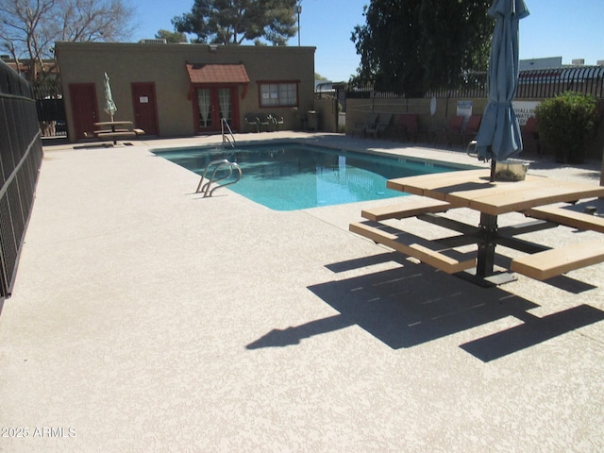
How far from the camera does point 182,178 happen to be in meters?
9.88

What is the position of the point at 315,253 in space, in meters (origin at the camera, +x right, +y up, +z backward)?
(0.14, -0.27, -4.98)

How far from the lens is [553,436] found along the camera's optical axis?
2.31 metres

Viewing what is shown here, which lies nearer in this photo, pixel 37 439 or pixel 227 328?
pixel 37 439

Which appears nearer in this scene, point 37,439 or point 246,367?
point 37,439

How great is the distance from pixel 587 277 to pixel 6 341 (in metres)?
4.50

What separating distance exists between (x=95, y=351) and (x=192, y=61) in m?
19.7

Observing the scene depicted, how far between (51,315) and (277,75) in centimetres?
2042

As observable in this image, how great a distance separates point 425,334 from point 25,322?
9.37ft

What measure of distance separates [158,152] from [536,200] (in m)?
15.0

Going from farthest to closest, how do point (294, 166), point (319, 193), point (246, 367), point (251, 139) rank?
1. point (251, 139)
2. point (294, 166)
3. point (319, 193)
4. point (246, 367)

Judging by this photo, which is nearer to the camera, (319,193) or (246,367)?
(246,367)

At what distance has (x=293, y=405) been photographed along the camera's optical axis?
2605 millimetres

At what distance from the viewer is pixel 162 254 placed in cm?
511

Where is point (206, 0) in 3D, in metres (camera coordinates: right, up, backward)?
(-7.56, 17.84, -39.44)

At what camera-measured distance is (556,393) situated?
8.68 feet

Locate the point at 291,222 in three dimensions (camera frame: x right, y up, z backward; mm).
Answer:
(-135, 53, -6195)

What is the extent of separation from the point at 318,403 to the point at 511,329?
4.98ft

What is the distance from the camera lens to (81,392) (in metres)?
2.76

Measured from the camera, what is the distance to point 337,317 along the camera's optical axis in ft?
11.8

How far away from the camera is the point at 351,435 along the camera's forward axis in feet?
7.76

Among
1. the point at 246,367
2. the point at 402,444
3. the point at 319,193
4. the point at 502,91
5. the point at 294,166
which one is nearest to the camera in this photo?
the point at 402,444

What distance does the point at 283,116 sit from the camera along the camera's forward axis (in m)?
23.3
